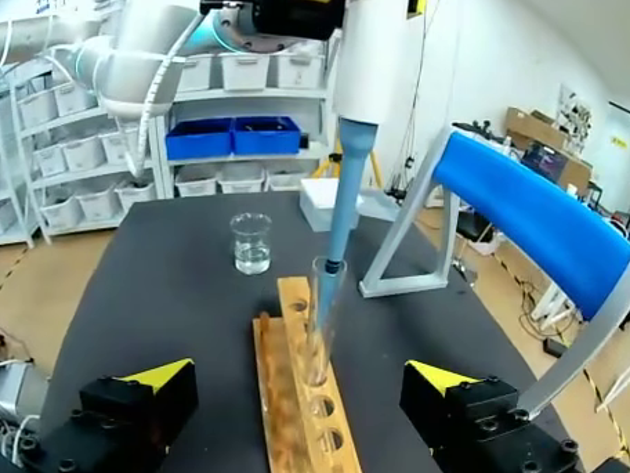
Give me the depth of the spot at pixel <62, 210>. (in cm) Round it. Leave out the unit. 153
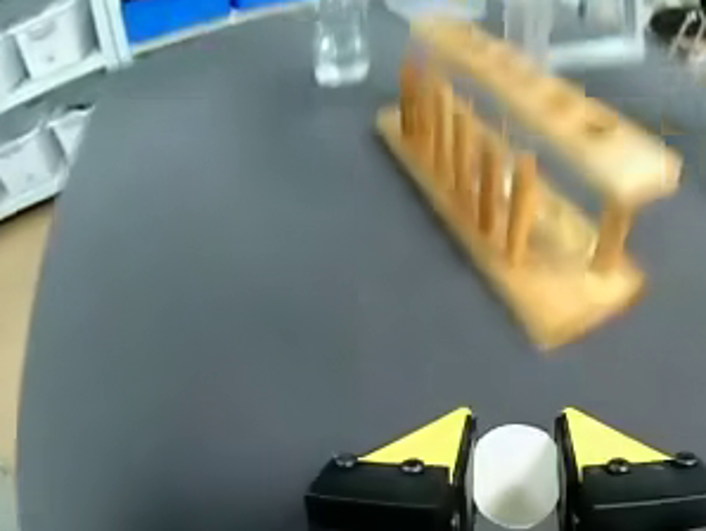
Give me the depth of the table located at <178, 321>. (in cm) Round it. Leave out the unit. 29
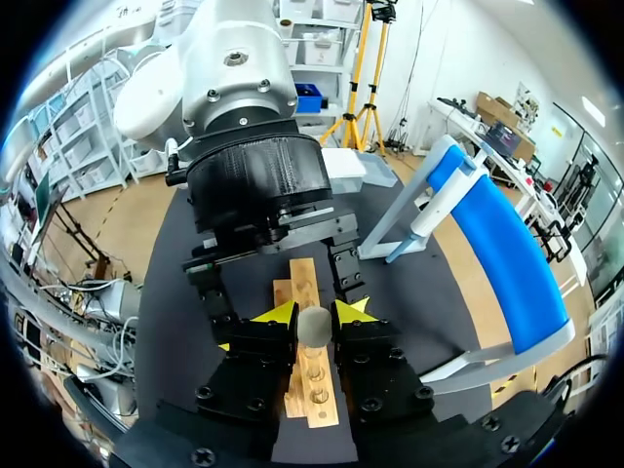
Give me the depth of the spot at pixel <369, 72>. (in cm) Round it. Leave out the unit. 166
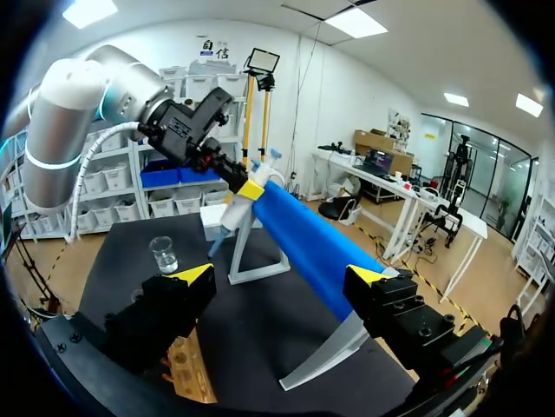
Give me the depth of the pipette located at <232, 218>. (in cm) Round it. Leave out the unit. 29
